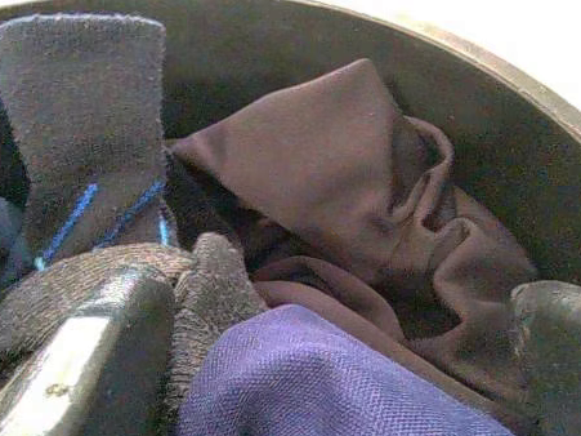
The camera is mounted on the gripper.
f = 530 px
From this vantage point, how far off is point column 464, row 87?
a. 18 cm b. 11 cm
a.
Say the depth of point column 200, row 329.
a. 11 cm b. 18 cm
a.
Tell me whether point column 258, row 360 is closer to the camera than point column 522, row 253.
a. Yes b. No
a.
How distant is point column 200, row 329 from point column 522, row 253?
a. 4 cm b. 7 cm c. 12 cm d. 19 cm
c.
Camera-wise, point column 419, row 61 or point column 284, row 370, which is closer?
a. point column 284, row 370 b. point column 419, row 61
a.
Check: point column 255, row 351 nearer than 20 cm to camera?
a. Yes b. No
a.
